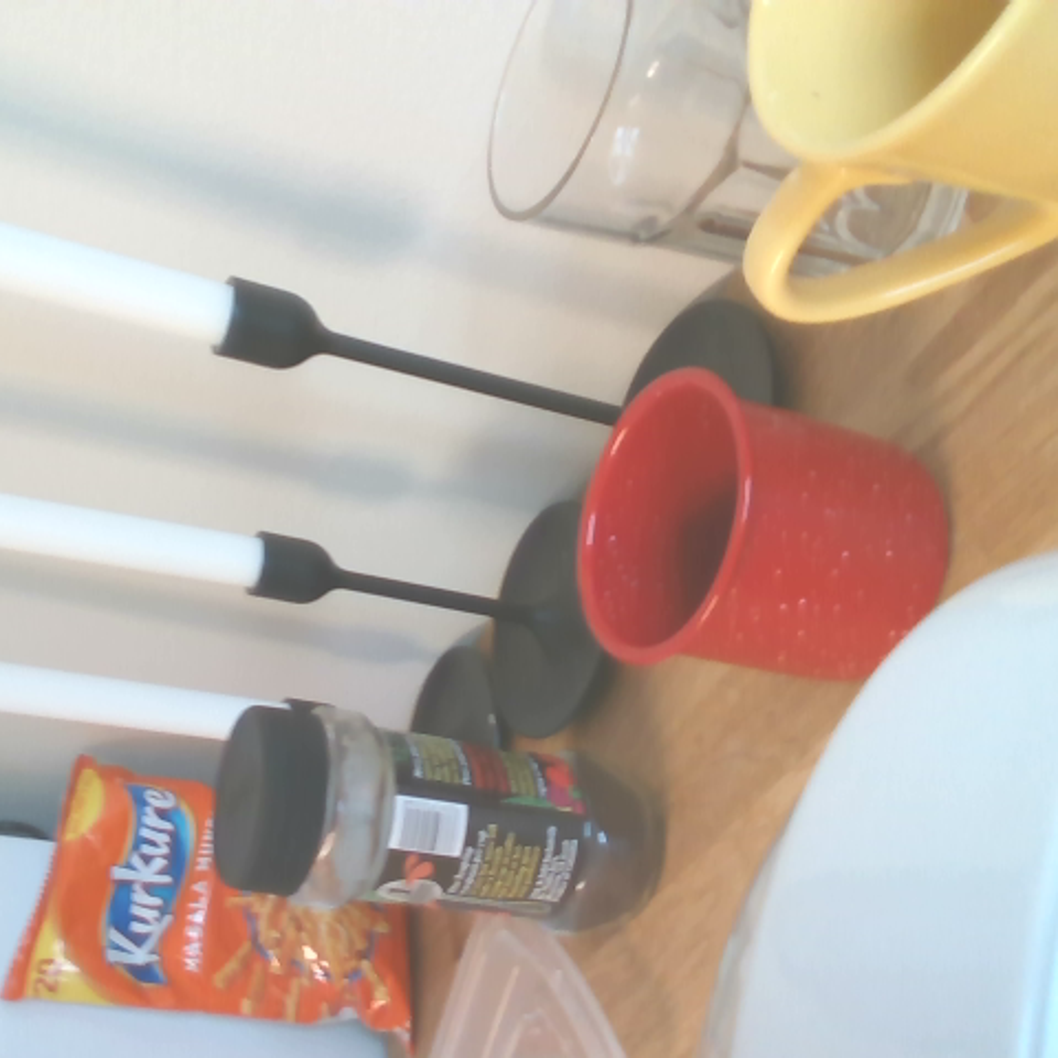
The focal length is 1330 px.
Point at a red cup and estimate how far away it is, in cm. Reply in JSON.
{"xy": [761, 538], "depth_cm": 34.7}
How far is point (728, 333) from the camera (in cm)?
48.0
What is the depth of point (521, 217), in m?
0.39
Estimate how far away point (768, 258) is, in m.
0.31
